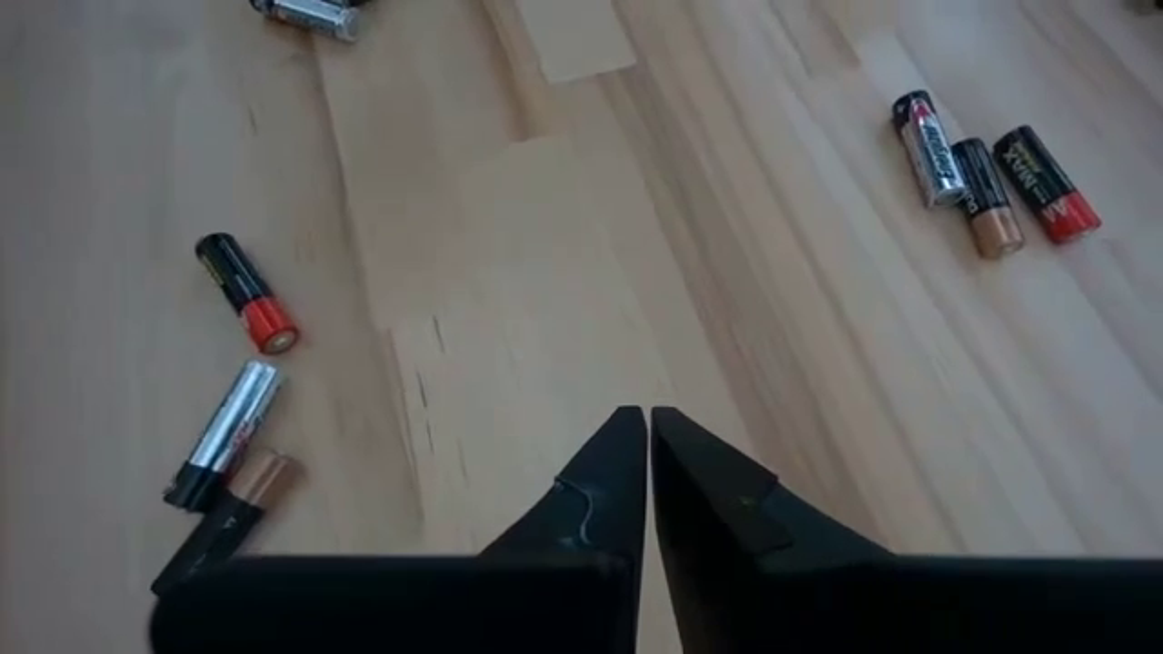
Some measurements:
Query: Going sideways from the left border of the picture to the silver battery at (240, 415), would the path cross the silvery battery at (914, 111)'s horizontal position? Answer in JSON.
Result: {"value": "no"}
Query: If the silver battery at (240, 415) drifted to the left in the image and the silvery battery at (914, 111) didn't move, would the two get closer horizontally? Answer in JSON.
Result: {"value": "no"}
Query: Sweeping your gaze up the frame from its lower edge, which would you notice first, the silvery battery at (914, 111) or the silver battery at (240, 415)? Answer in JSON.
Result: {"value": "the silver battery"}
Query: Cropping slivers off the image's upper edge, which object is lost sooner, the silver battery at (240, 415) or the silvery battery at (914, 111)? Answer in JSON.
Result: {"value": "the silvery battery"}
